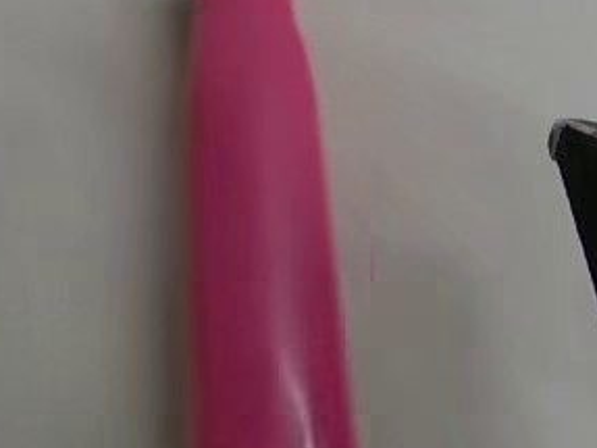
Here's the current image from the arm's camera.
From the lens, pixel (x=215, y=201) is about 4.1 inches away.
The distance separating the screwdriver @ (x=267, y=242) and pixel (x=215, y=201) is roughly 0.3 inches.
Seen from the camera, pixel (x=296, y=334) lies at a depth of 3.9 inches.
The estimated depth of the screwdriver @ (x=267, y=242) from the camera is 4.0 inches.
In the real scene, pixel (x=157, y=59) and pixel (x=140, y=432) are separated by 2.1 inches, point to point.
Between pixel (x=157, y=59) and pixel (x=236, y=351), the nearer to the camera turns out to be pixel (x=236, y=351).
